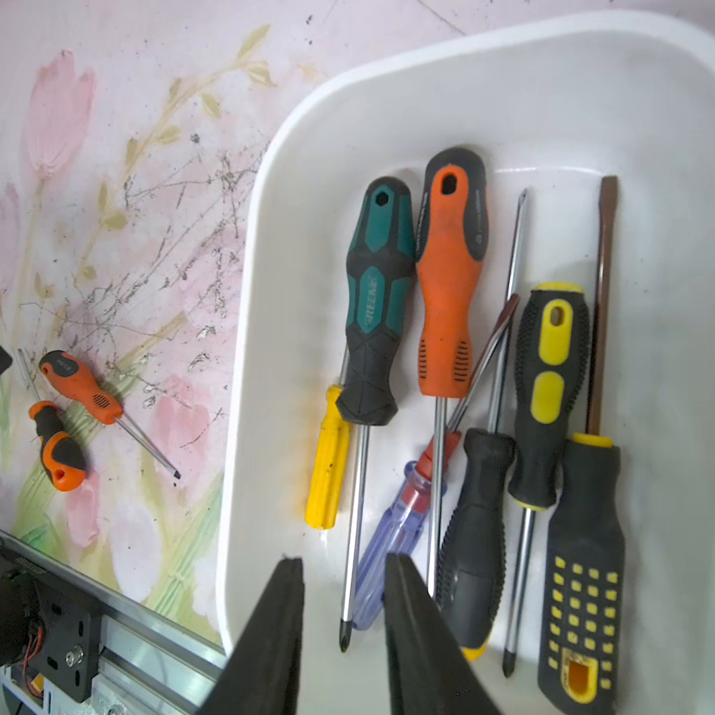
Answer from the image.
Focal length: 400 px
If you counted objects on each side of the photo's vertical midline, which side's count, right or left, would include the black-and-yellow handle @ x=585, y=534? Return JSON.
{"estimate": "right"}
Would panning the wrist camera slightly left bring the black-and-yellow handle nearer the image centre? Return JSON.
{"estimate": "no"}
